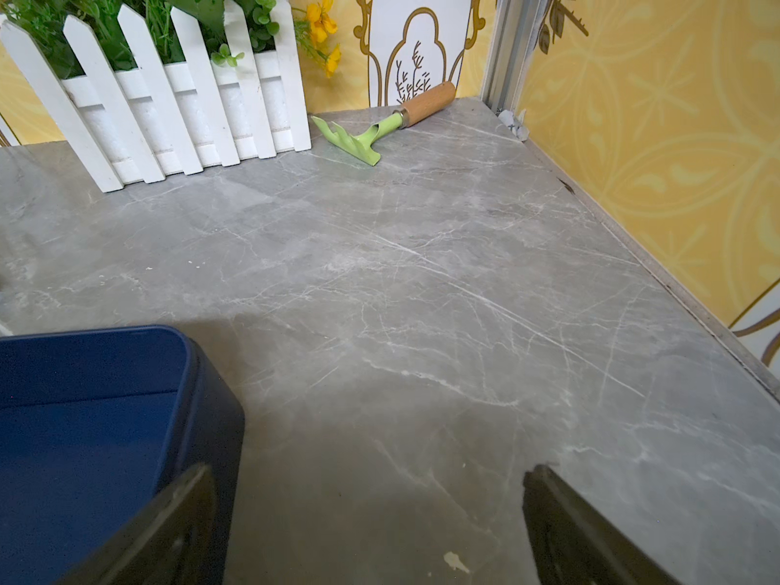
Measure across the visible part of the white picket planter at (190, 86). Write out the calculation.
Physical size ≈ 20.5 cm
Edges: (45, 107), (299, 72)
Size in the image = √((299 - 45)² + (107 - 72)²) = 256 px
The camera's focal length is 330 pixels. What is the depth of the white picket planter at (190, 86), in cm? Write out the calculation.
Depth = focal length × physical size / size in the image = 330 × 20.5 / 256 = 26.4 cm
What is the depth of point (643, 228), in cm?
28.9
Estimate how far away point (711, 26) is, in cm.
22.9
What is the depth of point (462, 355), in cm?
19.9
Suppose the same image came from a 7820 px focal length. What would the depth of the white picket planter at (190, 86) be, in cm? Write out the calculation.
Depth = focal length × physical size / size in the image = 7820 × 20.5 / 256 = 626.2 cm
